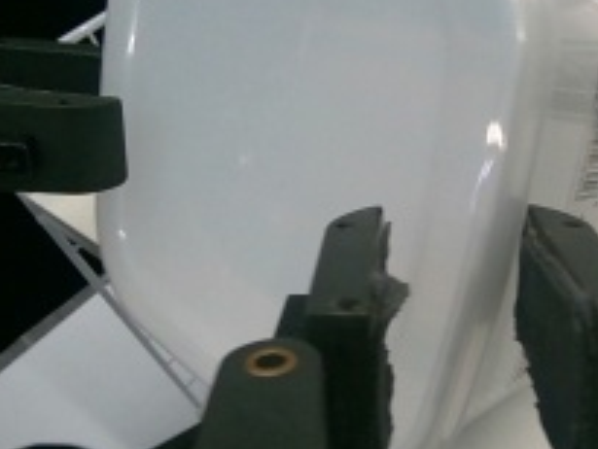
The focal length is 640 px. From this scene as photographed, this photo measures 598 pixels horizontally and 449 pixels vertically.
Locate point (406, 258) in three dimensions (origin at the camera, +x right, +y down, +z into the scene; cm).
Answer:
(2.0, 0.6, 11.5)

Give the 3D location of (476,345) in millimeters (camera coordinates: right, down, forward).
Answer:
(31, 21, 105)

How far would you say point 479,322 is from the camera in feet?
0.337

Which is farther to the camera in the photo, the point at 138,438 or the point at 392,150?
the point at 138,438

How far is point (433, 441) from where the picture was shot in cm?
11.7

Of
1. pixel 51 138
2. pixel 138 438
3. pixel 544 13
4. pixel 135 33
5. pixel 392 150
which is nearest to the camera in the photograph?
pixel 544 13

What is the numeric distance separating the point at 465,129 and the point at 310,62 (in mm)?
52

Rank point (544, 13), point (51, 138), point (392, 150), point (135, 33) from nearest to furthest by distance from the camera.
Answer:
1. point (544, 13)
2. point (392, 150)
3. point (51, 138)
4. point (135, 33)

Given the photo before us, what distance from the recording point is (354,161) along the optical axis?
0.134m

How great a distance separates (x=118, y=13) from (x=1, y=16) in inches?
39.29

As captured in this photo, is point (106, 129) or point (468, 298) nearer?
point (468, 298)

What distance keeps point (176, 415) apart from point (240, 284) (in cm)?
30.6

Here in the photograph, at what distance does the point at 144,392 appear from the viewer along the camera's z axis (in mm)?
482

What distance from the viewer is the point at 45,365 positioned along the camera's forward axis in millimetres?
538

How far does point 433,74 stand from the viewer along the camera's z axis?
0.105m

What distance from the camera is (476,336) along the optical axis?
104 mm

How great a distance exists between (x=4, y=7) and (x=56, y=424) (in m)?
0.792

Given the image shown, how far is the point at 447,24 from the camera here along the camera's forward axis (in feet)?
0.329

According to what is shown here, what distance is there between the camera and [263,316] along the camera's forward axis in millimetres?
175

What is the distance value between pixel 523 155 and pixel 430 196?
0.064 ft

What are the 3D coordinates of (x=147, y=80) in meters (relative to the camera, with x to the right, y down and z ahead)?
(-0.040, -0.039, 0.179)

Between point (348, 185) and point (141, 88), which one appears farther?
point (141, 88)

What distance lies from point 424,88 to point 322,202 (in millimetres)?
48
